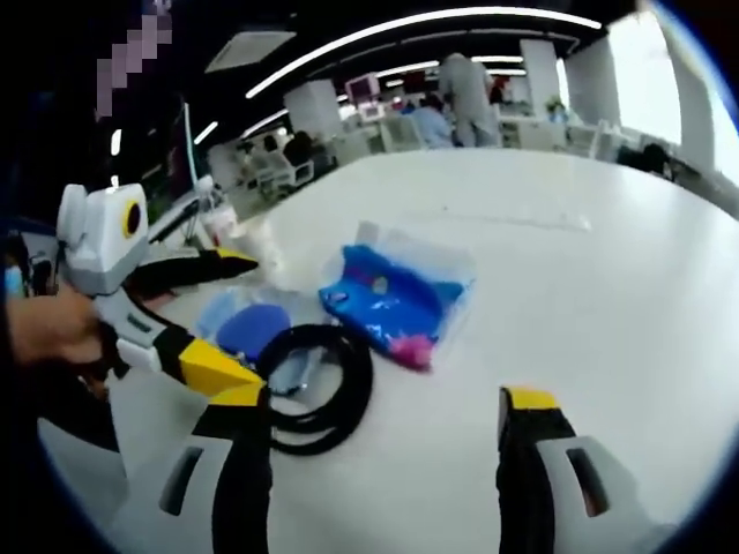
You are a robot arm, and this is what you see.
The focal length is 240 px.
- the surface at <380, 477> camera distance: 11.7 cm.
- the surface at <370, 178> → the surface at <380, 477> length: 66.6 cm.
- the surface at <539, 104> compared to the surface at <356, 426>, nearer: The surface at <356, 426>.
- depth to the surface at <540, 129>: 192.0 cm.
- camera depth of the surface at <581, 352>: 14.1 cm.
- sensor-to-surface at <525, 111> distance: 345.9 cm.
